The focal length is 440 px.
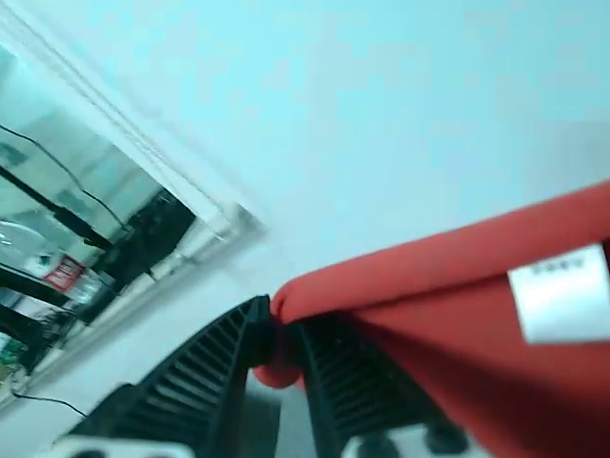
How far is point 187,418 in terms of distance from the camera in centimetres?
8.4

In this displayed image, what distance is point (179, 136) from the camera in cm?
59.2

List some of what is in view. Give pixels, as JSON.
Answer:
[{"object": "white rectangular tag", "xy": [563, 304]}]

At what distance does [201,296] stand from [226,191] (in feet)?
0.750

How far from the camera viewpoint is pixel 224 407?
0.089 m

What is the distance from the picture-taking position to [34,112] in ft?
2.224

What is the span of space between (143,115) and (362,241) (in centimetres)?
34.5

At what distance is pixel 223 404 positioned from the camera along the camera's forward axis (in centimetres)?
8.9

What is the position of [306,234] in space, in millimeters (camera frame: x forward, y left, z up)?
(652, -3, -9)

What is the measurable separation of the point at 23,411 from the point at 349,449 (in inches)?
50.42

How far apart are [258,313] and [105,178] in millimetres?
701

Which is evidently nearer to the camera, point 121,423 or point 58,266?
point 121,423

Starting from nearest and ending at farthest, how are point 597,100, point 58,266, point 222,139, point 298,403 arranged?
point 597,100 < point 222,139 < point 298,403 < point 58,266

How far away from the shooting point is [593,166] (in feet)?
1.717

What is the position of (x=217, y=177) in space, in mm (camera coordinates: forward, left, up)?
(618, 122, 73)

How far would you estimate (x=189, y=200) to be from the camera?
2.097 feet

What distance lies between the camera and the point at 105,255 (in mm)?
780

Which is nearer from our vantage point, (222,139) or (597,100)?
(597,100)
